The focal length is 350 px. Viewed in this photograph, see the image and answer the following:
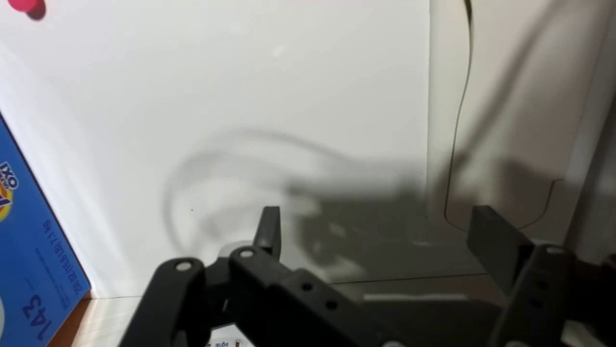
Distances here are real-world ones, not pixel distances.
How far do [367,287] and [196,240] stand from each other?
183mm

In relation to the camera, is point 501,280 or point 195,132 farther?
point 195,132

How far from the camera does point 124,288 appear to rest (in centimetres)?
37.8

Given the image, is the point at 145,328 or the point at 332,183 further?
the point at 332,183

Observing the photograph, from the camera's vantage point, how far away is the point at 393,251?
35.6 centimetres

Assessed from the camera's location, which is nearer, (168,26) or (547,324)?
(547,324)

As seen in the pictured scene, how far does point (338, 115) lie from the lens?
29.0 centimetres

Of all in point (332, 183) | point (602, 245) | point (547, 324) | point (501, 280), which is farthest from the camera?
point (602, 245)

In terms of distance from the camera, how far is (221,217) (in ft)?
1.103

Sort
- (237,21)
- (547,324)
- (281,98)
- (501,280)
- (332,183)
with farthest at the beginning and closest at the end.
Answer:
(332,183)
(281,98)
(237,21)
(501,280)
(547,324)

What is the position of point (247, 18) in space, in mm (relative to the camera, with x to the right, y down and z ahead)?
(-45, -114, 255)

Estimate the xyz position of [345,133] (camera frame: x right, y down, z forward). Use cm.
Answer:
(3.0, -3.5, 29.6)

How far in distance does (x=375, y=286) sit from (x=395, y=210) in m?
0.093

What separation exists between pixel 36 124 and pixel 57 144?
2.1 cm

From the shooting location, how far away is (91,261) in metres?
0.360

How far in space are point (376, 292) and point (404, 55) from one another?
9.32 inches

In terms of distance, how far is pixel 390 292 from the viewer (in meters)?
0.369

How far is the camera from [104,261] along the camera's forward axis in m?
0.361

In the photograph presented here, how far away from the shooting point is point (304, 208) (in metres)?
0.332

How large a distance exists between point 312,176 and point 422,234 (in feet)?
0.412

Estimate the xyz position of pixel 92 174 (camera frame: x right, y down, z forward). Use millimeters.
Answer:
(-194, -1, 315)

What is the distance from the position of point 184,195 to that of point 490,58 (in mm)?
280

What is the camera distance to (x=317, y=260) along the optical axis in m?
0.362
